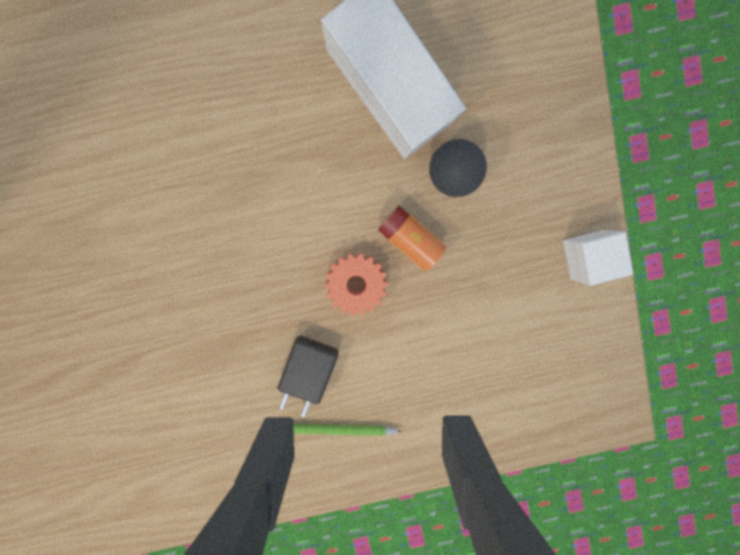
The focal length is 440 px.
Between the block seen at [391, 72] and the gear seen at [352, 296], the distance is 162 millimetres.
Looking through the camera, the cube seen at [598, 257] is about 328 millimetres away.
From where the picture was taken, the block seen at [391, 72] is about 282 millimetres away.
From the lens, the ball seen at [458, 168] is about 307 millimetres away.
